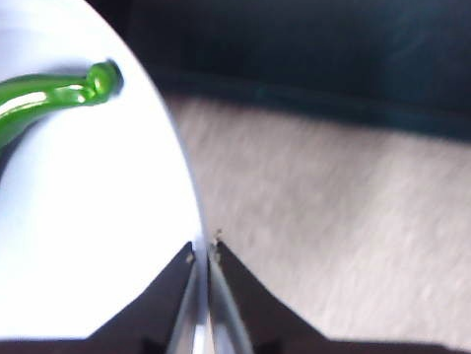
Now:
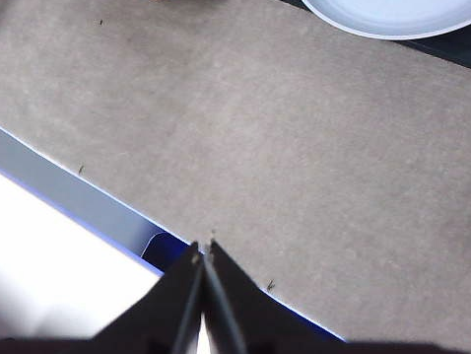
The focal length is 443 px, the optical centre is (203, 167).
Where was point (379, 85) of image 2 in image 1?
[318, 198]
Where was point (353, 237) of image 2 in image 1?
out of view
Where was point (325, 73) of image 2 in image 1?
[233, 191]
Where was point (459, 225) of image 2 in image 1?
out of view
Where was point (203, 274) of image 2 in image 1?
on the gripper
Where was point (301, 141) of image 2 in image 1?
hidden
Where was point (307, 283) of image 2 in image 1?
out of view
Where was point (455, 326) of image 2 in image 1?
out of view
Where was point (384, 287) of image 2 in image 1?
out of view
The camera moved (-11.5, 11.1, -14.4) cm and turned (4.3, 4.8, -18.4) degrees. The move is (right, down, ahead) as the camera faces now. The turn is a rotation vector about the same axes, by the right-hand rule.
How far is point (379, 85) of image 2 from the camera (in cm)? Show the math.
In image 1: (318, 198)
Lens distortion: small
Corrected for the turn = (318, 198) rotated by (-4.3, -4.8, 18.4) degrees = (260, 259)
Shift in y = 259 − 85 = 174 px
Pixels from centre = 259 − 167 = 92 px
Depth = (focal length × move down − pixels from centre × move ahead) ÷ shift = (443 × 11.1 − 92 × (-14.4)) ÷ 174 = (4917.3 − (-1324.8)) ÷ 174 = 6242.1 ÷ 174 = 35.9 cm
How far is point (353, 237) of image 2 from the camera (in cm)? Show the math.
In image 1: out of view, so can't triangulate
Estimated depth ≈ 34.6 cm
